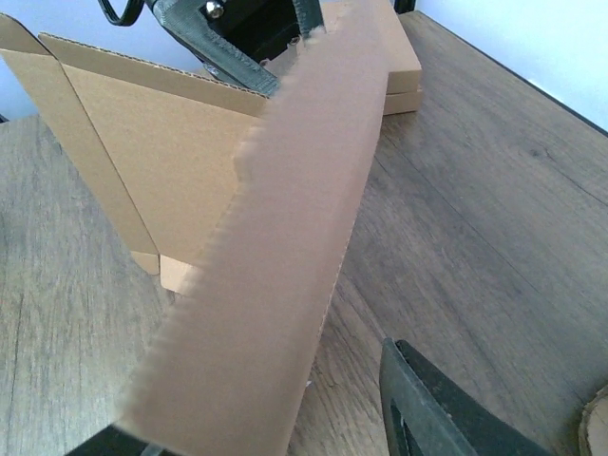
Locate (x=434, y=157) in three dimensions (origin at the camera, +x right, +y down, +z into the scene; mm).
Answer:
(155, -83, 432)

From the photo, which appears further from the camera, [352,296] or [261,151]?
[352,296]

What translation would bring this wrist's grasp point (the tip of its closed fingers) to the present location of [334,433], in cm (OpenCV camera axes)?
(2.2, 11.5, 17.2)

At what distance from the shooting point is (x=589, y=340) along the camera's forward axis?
0.296 m

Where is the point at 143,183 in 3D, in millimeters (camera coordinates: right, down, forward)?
(-99, -28, 231)

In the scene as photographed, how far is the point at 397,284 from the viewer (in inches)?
13.22

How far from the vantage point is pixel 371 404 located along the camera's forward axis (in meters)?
0.277

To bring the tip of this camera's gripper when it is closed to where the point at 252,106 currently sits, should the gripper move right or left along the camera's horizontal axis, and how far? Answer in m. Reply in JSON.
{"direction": "left", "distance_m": 0.022}

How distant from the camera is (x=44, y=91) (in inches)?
7.65

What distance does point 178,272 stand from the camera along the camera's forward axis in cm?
32.9

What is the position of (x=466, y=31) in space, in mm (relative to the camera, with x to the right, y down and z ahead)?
(277, -330, 618)

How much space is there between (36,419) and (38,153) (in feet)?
1.122

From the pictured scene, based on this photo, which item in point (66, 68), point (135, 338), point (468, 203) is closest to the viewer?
point (66, 68)

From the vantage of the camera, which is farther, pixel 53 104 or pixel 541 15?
pixel 541 15

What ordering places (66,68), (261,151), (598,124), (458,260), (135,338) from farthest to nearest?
1. (598,124)
2. (458,260)
3. (135,338)
4. (66,68)
5. (261,151)

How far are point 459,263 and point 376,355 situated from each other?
0.121 meters

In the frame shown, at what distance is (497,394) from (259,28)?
295 mm

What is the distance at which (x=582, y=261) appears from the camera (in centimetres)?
33.9

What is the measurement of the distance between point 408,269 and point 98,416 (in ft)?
0.934

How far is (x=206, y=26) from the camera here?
0.145 metres

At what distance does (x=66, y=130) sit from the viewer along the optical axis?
216 millimetres

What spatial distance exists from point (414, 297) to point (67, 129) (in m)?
0.288

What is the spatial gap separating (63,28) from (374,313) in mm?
580

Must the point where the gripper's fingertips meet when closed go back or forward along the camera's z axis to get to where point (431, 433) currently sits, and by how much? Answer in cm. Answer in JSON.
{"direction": "back", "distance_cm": 3.2}

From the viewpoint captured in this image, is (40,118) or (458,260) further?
(40,118)

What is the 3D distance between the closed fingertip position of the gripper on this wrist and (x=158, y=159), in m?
0.153

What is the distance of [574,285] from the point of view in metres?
0.325
